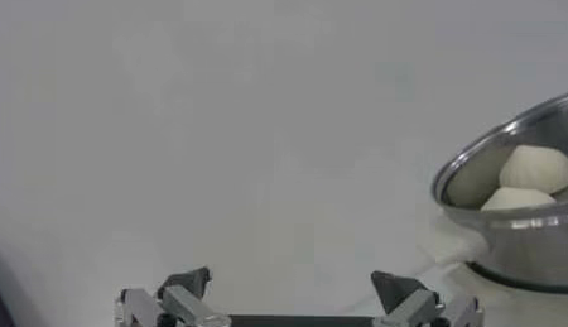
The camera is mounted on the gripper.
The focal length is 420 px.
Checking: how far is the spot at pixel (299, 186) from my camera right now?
72.3 centimeters
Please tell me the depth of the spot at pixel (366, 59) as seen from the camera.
68.6 centimeters
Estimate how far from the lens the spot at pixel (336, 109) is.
70.1 centimeters
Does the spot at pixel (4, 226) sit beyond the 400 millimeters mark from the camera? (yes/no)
yes
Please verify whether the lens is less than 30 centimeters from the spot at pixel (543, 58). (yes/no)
no
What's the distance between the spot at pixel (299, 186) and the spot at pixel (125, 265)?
35.7 centimeters
